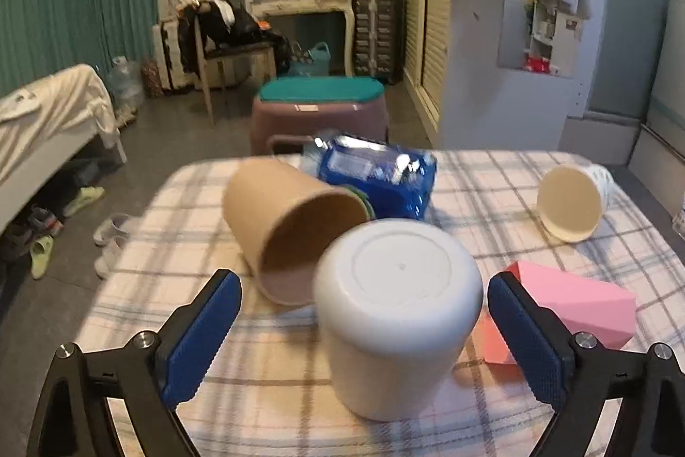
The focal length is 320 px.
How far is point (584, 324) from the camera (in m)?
0.135
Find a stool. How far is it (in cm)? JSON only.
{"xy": [319, 110], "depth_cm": 66.9}
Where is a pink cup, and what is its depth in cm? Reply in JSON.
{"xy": [567, 309], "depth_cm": 13.9}
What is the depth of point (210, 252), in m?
0.254
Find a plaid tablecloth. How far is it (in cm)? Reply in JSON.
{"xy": [283, 415], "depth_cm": 14.5}
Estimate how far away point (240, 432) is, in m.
0.132
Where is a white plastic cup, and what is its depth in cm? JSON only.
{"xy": [399, 317], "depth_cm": 9.9}
